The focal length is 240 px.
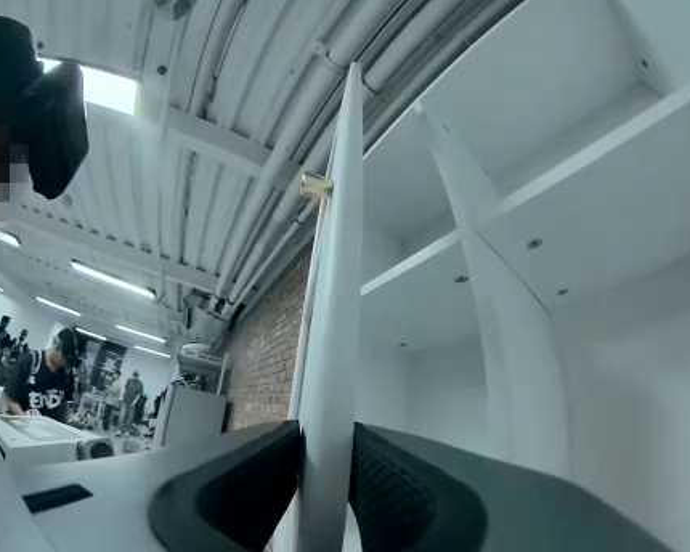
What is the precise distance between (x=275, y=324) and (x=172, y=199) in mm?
1490

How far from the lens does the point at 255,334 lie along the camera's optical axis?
198.8cm

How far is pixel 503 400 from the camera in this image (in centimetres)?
12.7

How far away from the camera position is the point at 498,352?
0.144m

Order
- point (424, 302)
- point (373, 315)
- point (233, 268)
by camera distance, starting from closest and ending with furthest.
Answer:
point (424, 302)
point (373, 315)
point (233, 268)

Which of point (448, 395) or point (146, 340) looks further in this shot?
point (146, 340)

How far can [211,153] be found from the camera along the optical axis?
4.173ft

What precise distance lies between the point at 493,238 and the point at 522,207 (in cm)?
3.7

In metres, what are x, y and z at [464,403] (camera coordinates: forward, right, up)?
(0.358, 0.206, -0.210)

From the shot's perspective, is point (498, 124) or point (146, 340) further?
point (146, 340)

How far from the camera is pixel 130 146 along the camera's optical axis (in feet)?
4.448

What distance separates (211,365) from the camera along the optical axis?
2.515 meters

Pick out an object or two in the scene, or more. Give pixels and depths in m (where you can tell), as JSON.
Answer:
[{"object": "divider", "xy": [511, 334], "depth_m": 0.164}, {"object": "small brass knob", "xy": [316, 188]}]

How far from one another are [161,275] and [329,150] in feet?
8.381

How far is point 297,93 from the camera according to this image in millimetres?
1220

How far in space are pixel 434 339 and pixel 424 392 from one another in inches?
4.26

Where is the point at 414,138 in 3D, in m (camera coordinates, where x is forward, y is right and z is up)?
(0.434, 0.135, 0.263)

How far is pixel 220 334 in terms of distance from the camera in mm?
3600
